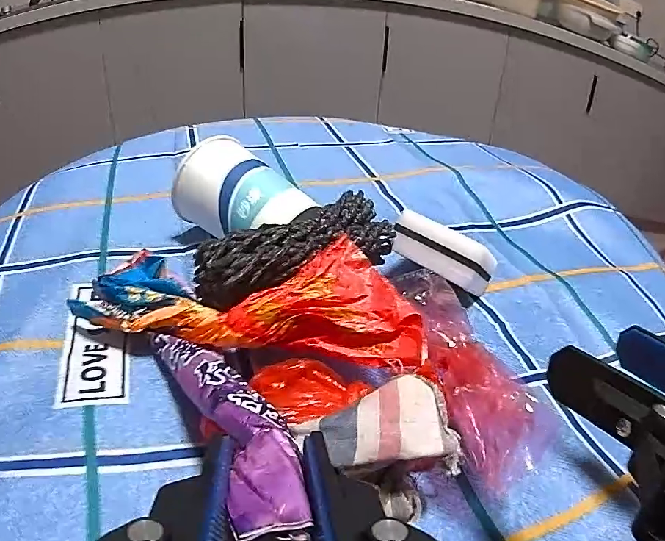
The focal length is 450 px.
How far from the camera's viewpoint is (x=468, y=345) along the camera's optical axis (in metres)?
0.185

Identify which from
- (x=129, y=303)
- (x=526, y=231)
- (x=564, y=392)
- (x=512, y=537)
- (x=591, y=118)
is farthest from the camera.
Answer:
(x=591, y=118)

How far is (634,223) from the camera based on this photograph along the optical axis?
1.825 m

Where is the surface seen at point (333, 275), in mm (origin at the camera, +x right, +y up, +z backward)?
(1, -2, -199)

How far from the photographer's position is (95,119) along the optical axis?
126.4 centimetres

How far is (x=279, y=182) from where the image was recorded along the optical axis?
0.272 metres

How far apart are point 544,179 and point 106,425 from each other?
0.437 meters

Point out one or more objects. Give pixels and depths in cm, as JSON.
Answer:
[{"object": "blue checked cloth", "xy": [0, 411], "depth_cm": 16.5}, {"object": "purple wrapper", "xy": [257, 440], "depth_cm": 11.2}]

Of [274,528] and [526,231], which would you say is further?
[526,231]

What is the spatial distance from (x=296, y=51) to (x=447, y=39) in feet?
1.568

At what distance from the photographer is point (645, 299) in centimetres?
30.2

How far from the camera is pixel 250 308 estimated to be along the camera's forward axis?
0.190m

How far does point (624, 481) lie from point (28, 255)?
388mm

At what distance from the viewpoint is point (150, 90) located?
1.252m

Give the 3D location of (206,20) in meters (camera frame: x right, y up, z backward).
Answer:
(-0.334, 0.749, -1.156)

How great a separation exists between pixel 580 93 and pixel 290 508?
5.909ft

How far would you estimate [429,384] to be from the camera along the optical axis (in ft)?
0.524

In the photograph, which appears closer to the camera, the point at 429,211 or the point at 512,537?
the point at 512,537
